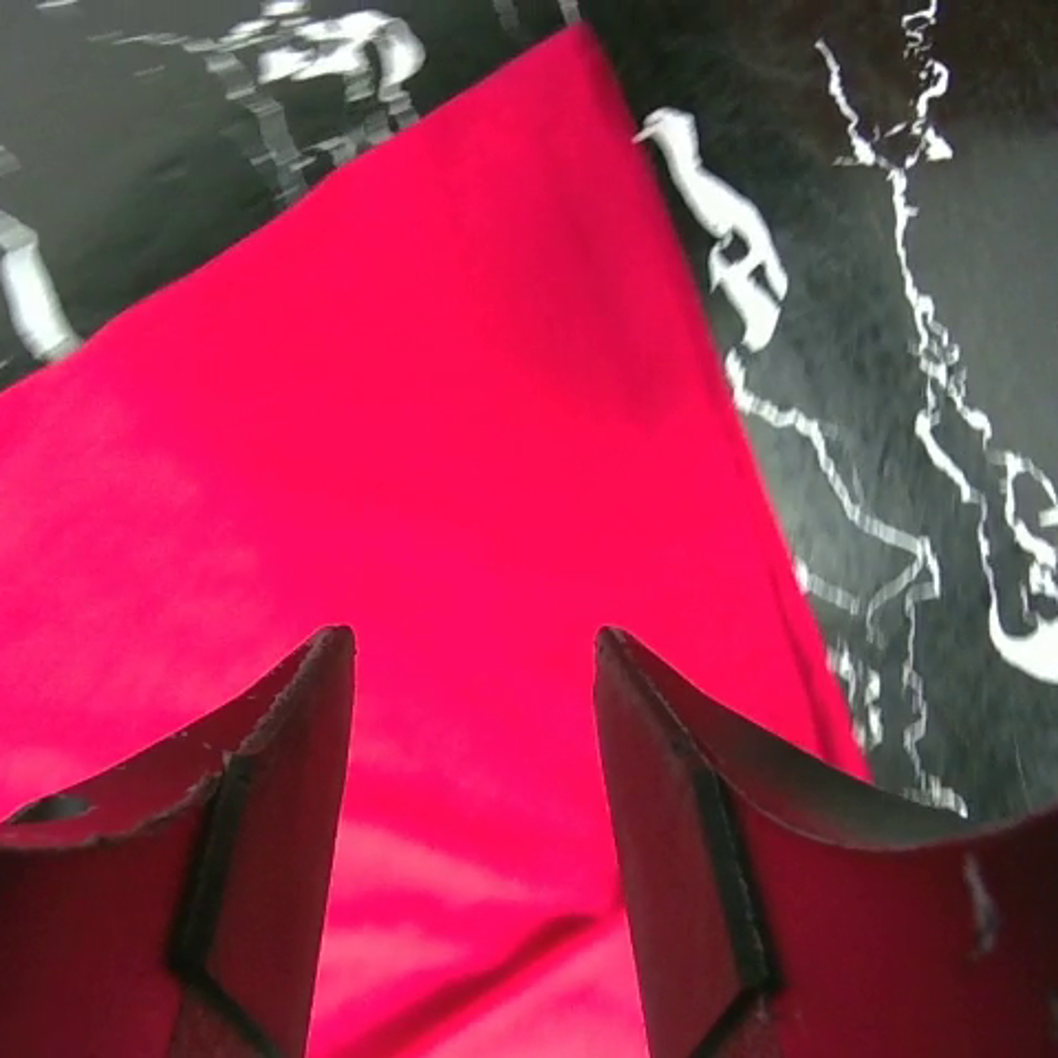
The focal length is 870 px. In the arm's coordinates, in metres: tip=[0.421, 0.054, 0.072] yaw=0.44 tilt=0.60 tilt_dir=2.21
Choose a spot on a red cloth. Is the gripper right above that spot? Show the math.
Red cloth: at (433, 419)
Spot straight below the gripper: (504, 554)
Gap right in the picture ≈ -0.016 m
Gap up in the picture ≈ 0.032 m
Picture right, in the arm's axes = (cos(yaw), sin(yaw)) = (cos(0.44), sin(0.44)) = (0.905, 0.426)
Picture up, in the arm's axes = (-sin(yaw), cos(yaw)) = (-0.426, 0.905)
Move = gap right × picture right + gap up × picture up = -0.016 × (0.905, 0.426) + 0.032 × (-0.426, 0.905) = (-0.028, 0.022) m
New position = tip + move = (0.421, 0.054) + (-0.028, 0.022) = (0.393, 0.076) m
Length of the move = √((-0.028)² + 0.022²) = 0.036 m
Lined up (within 0.02 m)? 0.036 ≥ 0.02, so no
